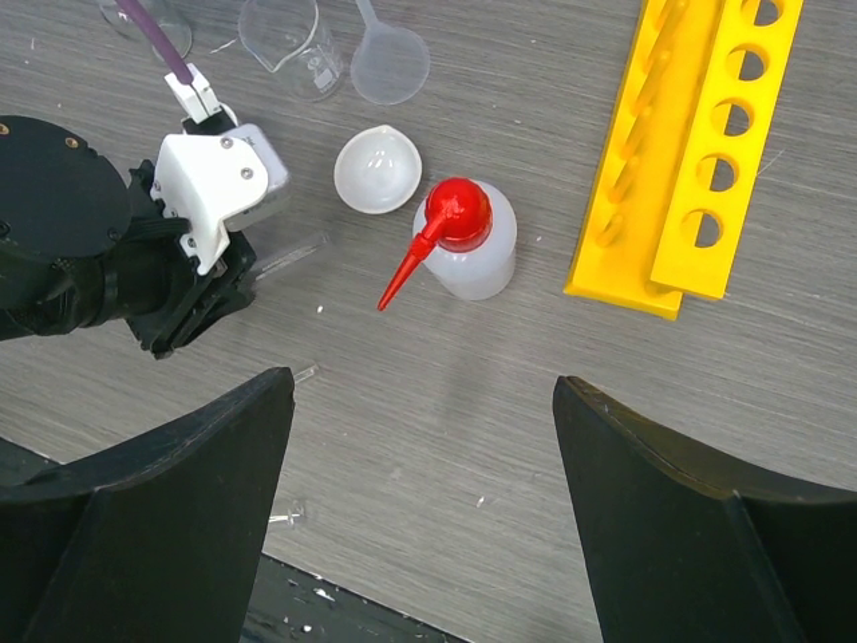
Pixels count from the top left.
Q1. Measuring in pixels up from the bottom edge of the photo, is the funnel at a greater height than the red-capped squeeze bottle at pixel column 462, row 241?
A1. Yes.

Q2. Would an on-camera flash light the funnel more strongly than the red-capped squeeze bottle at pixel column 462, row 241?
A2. No.

